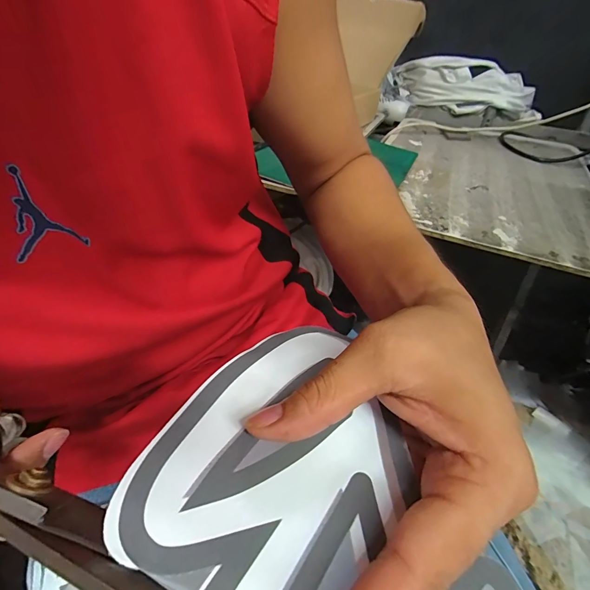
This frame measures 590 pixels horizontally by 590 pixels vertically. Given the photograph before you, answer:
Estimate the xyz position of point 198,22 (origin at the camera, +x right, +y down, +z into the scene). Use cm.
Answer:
(-4.7, -13.2, 16.8)

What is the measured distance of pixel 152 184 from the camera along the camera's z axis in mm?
204

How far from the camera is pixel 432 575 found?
3.82 inches

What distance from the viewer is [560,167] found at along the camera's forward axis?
0.71m

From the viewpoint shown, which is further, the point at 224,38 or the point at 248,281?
the point at 248,281

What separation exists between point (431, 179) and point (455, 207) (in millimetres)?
103

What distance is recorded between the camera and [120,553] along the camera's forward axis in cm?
11.3

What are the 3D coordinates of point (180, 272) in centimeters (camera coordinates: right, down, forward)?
(-9.1, -1.8, 27.8)

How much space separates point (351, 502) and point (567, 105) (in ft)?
3.62

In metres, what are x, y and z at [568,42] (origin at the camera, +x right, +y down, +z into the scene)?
(0.674, -0.622, 0.859)

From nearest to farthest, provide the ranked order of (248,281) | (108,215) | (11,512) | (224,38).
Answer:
1. (11,512)
2. (224,38)
3. (108,215)
4. (248,281)

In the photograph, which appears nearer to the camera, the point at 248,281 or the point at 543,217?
the point at 248,281

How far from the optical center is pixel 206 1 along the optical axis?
0.537ft

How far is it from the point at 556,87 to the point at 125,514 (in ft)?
3.89

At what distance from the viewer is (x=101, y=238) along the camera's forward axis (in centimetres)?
21.2

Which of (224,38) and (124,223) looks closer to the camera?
(224,38)

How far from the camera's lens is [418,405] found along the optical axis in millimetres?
132

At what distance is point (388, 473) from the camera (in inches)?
5.42

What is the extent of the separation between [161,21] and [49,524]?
8.25 inches

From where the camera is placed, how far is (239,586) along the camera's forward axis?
110mm

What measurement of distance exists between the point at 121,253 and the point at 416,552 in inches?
8.58

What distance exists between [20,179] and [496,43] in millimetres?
1093

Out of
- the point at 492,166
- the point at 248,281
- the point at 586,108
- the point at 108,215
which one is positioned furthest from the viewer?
the point at 586,108
